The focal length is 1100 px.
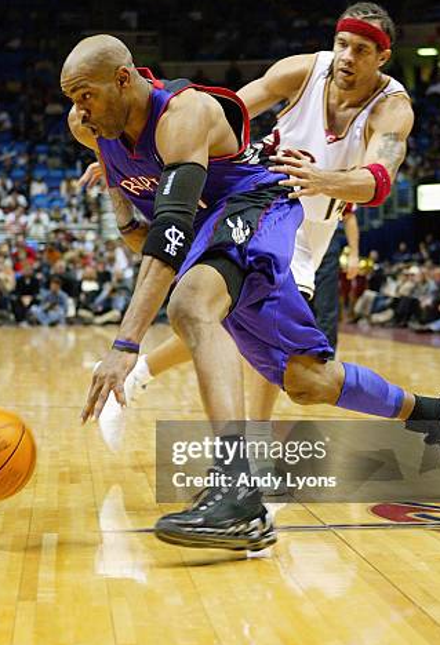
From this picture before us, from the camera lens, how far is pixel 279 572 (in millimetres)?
2888

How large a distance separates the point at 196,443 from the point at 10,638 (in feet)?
9.64

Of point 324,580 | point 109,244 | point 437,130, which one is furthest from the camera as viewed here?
point 437,130

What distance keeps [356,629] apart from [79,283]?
56.2 ft

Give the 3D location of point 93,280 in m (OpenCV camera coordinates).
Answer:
(-2.21, -0.73, 19.16)

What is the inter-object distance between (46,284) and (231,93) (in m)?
16.3

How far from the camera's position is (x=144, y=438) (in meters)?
5.51

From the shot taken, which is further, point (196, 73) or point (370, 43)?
point (196, 73)

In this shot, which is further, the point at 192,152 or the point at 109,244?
the point at 109,244

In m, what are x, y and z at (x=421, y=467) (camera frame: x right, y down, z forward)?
(0.79, 0.57, 4.32)

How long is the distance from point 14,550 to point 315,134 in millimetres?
2037

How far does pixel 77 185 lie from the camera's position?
14.8 ft

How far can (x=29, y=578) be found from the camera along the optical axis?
2.85 meters

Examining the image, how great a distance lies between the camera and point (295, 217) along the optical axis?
3647 millimetres

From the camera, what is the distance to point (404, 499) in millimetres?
3883

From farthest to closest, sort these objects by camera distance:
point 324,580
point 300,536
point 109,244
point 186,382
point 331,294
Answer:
point 109,244 → point 186,382 → point 331,294 → point 300,536 → point 324,580

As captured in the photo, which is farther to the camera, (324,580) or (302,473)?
(302,473)

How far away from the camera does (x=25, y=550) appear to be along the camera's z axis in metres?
3.18

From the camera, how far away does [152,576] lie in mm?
2852

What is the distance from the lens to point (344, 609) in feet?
8.27

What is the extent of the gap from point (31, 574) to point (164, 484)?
4.48 feet

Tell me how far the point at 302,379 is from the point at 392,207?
2091 cm

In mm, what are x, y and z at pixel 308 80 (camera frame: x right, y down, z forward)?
(343, -940, 4274)
